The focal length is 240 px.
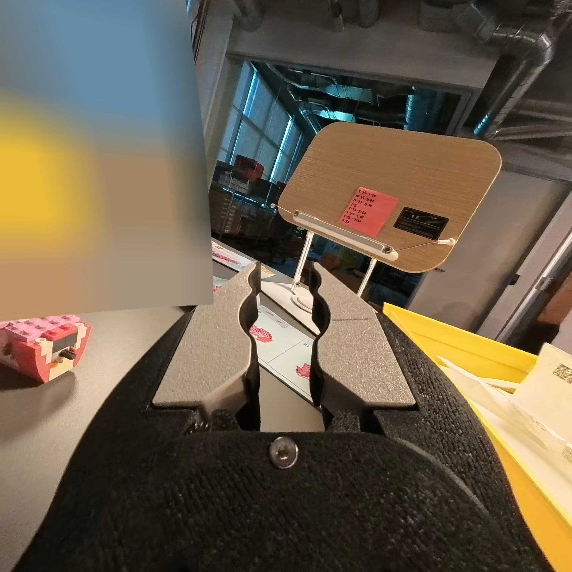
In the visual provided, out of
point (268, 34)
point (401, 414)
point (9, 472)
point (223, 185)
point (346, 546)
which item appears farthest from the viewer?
point (223, 185)

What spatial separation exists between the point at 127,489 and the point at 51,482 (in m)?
0.130

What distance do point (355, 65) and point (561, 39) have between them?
1.682 meters

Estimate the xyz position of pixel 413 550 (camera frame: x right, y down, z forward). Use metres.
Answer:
(0.020, 0.042, 0.038)

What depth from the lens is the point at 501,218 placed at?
10.545 ft

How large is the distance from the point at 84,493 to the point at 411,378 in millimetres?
81

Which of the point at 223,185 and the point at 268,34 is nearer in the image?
the point at 268,34

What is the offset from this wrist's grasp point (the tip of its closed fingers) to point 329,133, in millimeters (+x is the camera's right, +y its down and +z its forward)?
(93, -312, 358)

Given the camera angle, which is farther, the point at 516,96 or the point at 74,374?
the point at 516,96

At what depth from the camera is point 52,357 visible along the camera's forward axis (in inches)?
6.19

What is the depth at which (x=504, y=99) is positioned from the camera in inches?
89.55

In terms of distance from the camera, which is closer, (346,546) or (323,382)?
(346,546)

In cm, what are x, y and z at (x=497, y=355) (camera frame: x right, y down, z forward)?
(27.6, 9.0, 31.3)

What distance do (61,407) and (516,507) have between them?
0.219m

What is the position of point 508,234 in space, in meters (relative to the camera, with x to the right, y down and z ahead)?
(2.969, -0.686, 3.204)

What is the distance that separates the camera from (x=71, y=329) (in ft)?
0.537

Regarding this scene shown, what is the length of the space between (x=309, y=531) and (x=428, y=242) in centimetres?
41.8

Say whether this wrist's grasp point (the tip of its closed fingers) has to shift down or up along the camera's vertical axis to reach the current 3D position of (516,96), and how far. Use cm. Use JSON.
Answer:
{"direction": "up", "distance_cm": 172.3}

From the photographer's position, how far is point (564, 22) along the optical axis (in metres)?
1.810

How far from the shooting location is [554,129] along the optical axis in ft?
8.257

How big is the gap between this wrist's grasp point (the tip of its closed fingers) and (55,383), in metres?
0.178

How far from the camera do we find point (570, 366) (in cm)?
18.2

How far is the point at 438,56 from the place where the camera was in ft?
7.220

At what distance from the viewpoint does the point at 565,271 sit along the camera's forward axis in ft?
6.644

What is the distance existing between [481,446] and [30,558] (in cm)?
8.9

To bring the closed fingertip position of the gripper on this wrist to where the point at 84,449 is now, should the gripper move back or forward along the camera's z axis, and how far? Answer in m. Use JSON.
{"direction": "back", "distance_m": 0.099}

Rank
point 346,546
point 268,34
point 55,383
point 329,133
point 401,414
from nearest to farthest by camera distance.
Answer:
1. point 346,546
2. point 401,414
3. point 55,383
4. point 329,133
5. point 268,34
